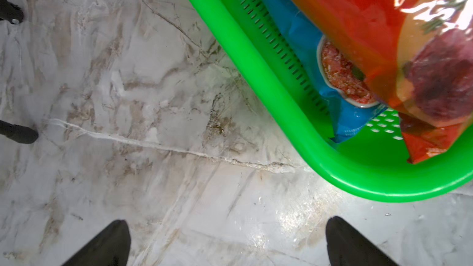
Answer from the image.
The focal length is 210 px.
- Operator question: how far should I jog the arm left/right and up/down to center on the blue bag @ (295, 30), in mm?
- Shift it 55mm right and 66mm up.
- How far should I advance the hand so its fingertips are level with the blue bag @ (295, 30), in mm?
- Roughly 113mm.
